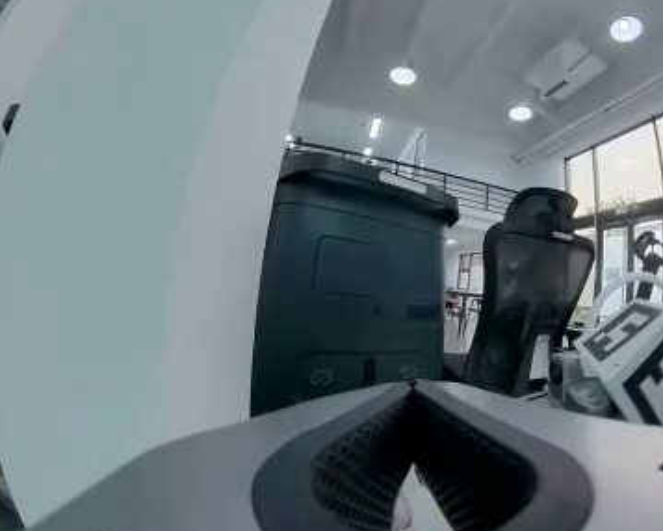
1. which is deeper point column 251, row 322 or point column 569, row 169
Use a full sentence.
In this photo, of point column 251, row 322 and point column 569, row 169, the more distant one is point column 569, row 169.
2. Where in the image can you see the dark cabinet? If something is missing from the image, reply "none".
column 348, row 294
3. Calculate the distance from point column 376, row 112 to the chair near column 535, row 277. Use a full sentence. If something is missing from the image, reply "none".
From point column 376, row 112 to the chair near column 535, row 277 it is 237.5 in.
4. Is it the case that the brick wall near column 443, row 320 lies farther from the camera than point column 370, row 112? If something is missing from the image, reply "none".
none
